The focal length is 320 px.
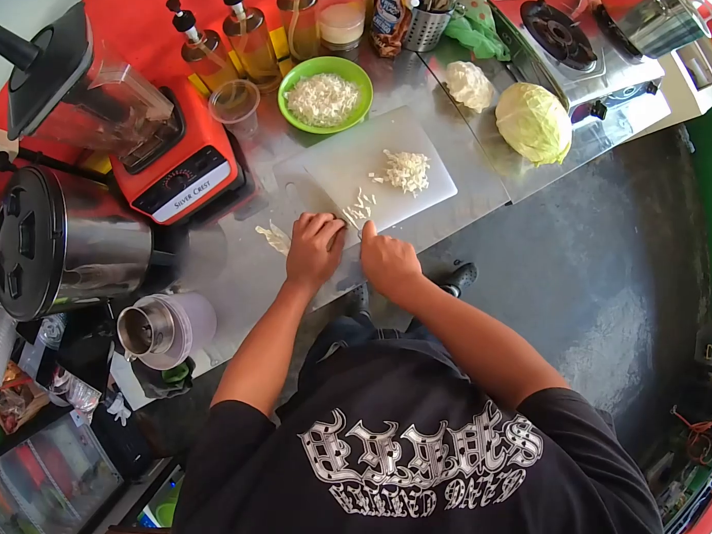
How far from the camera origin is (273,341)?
441 mm

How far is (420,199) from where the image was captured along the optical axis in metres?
0.580

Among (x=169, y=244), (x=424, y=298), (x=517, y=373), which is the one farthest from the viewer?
(x=169, y=244)

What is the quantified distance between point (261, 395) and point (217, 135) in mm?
415

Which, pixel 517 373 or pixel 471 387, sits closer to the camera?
pixel 517 373

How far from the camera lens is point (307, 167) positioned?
575mm

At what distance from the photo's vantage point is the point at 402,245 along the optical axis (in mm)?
506

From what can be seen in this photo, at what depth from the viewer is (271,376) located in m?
0.415

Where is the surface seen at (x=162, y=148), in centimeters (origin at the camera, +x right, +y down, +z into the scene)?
(-29.9, -18.7, 39.6)

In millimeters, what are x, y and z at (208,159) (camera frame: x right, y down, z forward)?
(-236, -175, 448)

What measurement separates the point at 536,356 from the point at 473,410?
106 millimetres

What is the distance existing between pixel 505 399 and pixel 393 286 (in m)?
0.230

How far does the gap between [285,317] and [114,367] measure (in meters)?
0.530

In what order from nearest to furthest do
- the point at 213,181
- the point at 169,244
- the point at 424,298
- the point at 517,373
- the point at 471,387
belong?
the point at 517,373 → the point at 471,387 → the point at 424,298 → the point at 213,181 → the point at 169,244

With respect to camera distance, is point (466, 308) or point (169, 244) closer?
point (466, 308)

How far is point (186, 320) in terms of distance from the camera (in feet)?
1.453

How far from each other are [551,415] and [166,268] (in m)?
0.681

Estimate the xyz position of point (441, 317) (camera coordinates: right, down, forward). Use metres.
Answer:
(0.115, 0.068, 0.408)

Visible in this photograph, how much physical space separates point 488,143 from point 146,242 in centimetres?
72.0

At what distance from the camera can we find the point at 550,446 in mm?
203

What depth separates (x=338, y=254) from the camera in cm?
55.0

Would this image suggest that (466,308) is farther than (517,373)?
Yes

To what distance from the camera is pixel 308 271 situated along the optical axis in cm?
51.0
